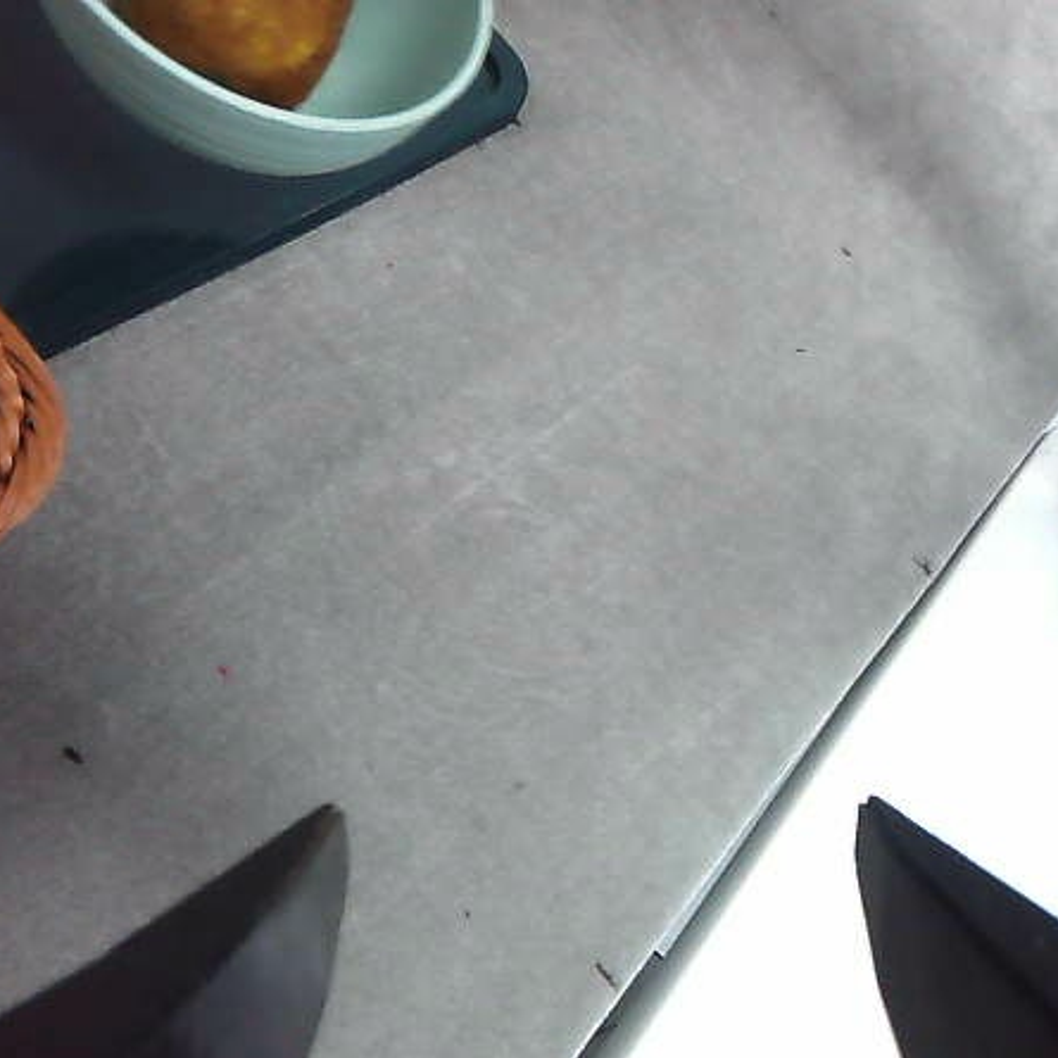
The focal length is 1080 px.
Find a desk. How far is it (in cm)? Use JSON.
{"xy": [543, 476], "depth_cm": 37.8}
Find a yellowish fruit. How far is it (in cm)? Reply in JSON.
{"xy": [243, 36], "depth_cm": 30.4}
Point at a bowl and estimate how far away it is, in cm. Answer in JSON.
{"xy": [303, 146], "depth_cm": 29.0}
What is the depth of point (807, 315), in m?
0.48
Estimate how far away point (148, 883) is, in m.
0.27
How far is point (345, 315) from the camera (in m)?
0.37
